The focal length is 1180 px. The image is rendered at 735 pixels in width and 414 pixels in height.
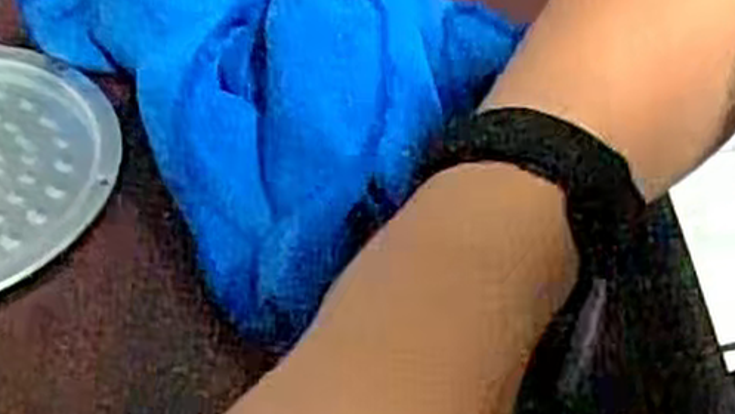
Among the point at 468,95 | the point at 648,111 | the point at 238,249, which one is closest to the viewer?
the point at 648,111

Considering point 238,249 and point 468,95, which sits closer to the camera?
point 238,249

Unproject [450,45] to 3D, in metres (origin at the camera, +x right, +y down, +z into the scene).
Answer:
(0.038, -0.073, 0.536)

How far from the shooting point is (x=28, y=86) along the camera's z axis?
0.587 meters

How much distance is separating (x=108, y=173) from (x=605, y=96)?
0.248 metres

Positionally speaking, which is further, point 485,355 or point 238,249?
point 238,249

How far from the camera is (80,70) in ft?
1.918

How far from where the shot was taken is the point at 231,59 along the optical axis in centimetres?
51.0

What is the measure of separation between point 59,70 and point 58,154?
2.45 inches

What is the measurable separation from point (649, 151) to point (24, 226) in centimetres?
27.2

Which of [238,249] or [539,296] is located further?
[238,249]

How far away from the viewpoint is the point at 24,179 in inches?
21.02

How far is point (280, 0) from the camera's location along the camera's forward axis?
52.7 centimetres

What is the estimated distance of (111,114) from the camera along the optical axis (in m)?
0.564

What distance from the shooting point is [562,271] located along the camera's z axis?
0.301 meters

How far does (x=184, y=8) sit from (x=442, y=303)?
11.94 inches

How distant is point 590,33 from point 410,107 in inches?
5.00

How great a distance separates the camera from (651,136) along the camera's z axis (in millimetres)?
380

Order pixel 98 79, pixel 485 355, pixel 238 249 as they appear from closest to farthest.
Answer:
pixel 485 355
pixel 238 249
pixel 98 79

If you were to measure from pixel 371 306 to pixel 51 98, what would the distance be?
0.323 m

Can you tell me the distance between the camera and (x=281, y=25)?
51.0cm

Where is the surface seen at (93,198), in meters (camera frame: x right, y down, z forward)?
(-0.120, -0.004, 0.518)

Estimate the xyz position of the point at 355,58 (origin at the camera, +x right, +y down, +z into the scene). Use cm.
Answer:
(-0.5, -6.4, 50.5)
